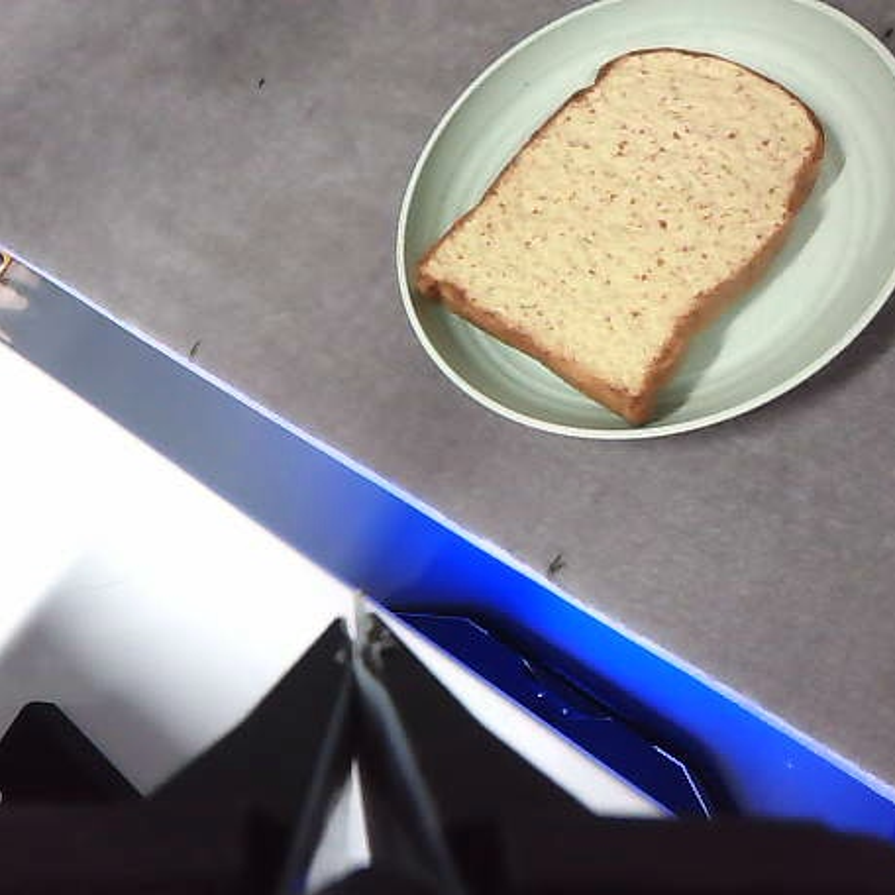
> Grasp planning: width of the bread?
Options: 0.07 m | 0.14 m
0.14 m
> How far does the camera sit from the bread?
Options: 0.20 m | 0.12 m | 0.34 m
0.34 m
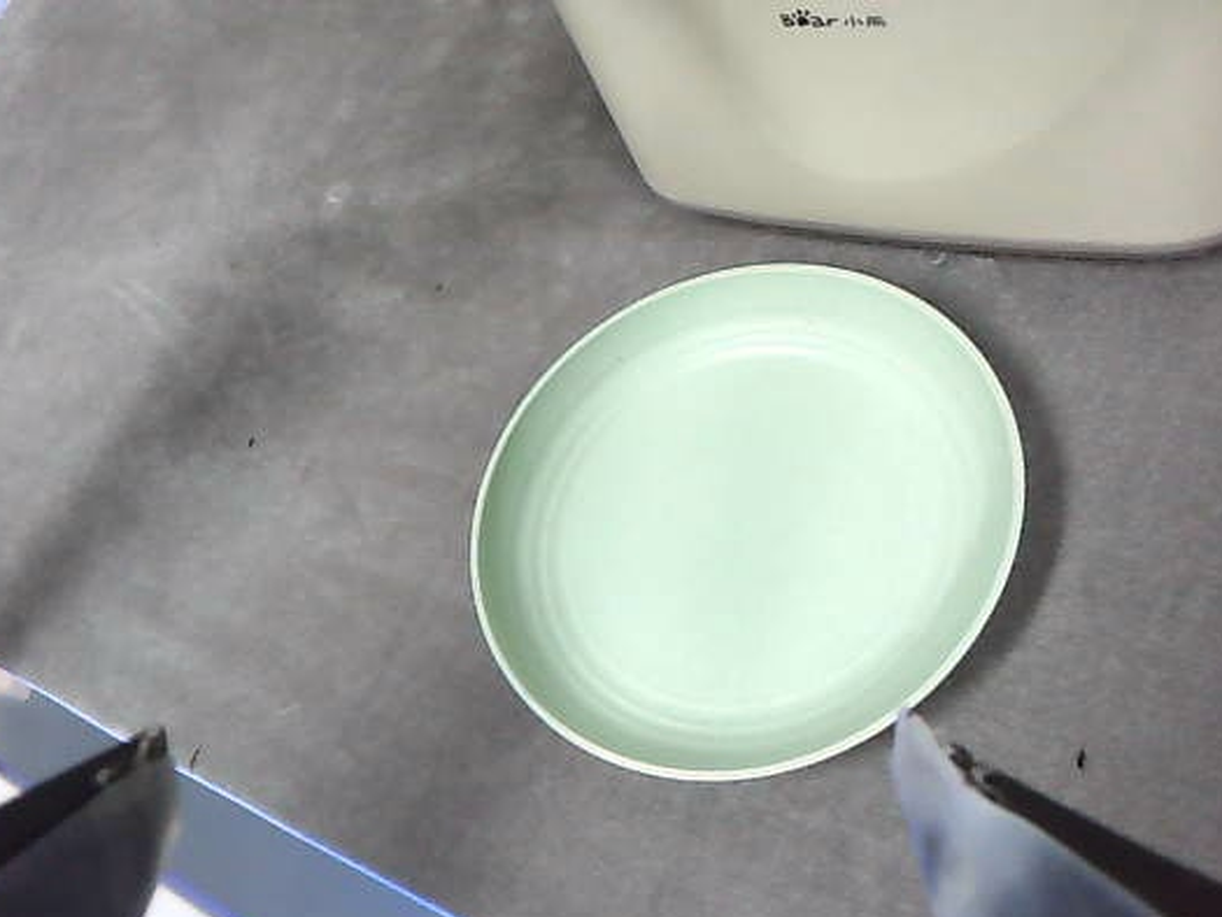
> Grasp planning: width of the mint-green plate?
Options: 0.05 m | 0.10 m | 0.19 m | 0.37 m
0.19 m
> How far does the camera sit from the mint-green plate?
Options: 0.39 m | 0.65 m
0.39 m
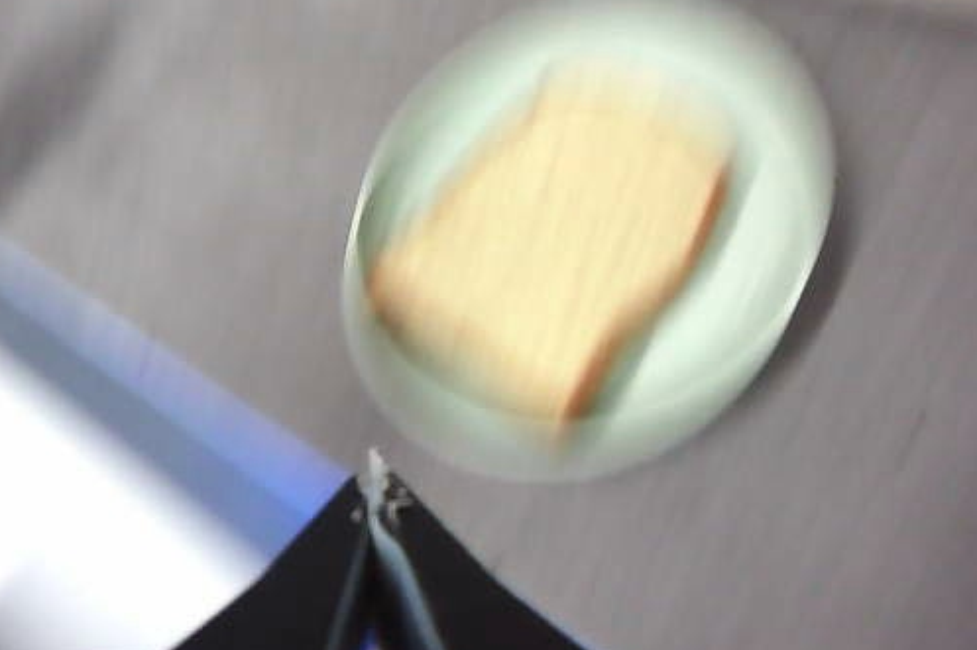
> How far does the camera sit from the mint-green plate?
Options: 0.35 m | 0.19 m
0.35 m
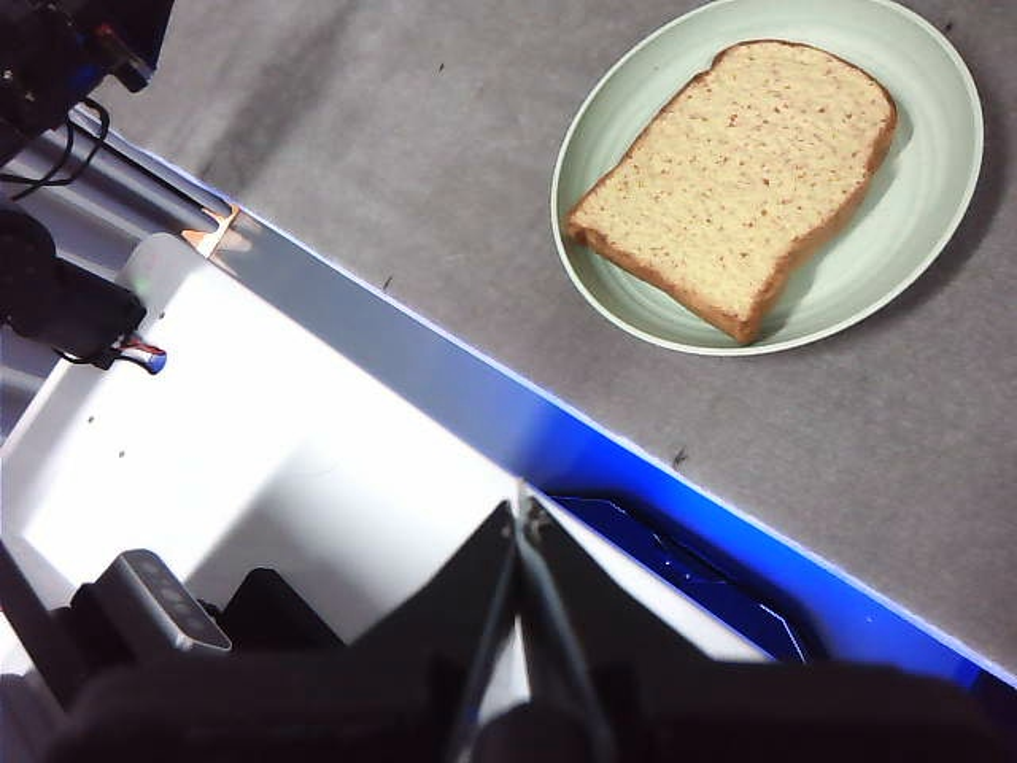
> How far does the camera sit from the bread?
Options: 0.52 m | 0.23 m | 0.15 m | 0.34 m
0.34 m
